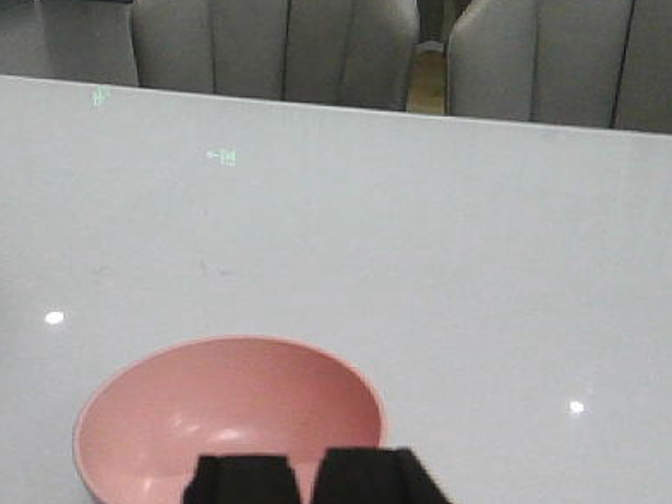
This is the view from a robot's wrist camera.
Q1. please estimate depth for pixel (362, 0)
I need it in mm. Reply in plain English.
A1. The estimated depth of pixel (362, 0) from the camera is 1338 millimetres.

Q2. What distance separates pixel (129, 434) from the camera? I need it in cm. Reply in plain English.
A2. The distance between the lens and pixel (129, 434) is 38.5 centimetres.

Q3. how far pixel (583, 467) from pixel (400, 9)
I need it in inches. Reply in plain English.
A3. A string stretched from pixel (583, 467) to pixel (400, 9) would measure 38.3 inches.

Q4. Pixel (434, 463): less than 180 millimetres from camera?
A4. No.

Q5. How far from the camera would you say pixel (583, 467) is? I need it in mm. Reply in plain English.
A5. Pixel (583, 467) has a depth from the camera of 430 millimetres.

